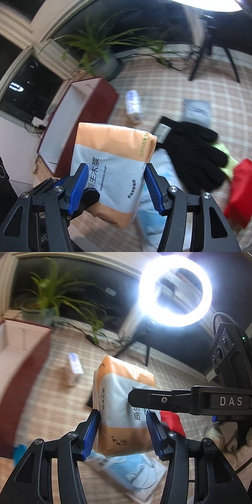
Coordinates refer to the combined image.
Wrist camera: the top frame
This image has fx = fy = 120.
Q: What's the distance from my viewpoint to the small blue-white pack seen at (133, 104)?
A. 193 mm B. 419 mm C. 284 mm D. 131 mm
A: C
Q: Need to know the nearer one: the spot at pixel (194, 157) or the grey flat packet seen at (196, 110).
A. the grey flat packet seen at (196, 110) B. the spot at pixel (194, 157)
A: B
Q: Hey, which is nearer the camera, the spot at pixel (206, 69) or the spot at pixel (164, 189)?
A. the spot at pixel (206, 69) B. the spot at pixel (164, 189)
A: B
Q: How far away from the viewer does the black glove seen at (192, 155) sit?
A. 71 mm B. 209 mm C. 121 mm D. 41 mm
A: B
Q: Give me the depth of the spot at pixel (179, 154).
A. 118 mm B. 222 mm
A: B
